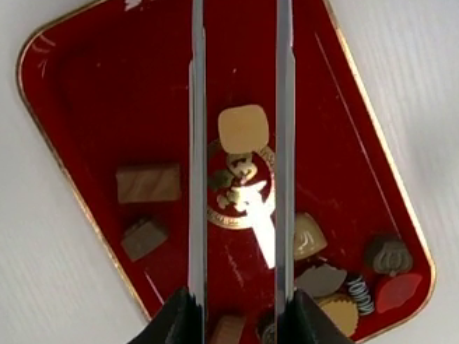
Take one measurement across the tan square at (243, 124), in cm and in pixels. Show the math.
Actual size ~ 2.5 cm
Endpoints: (243, 106), (243, 153)
Size in pixels = 153 - 106 = 47 px
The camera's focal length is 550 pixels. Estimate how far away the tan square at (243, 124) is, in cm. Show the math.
Depth = focal length * actual size / size in pixels = 550 * 2.5 / 47 = 29.3 cm
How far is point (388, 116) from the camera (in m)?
0.325
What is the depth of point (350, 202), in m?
0.333
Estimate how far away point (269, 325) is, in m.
0.335
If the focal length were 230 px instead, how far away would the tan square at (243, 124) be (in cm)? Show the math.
Depth = focal length * actual size / size in pixels = 230 * 2.5 / 47 = 12.2 cm
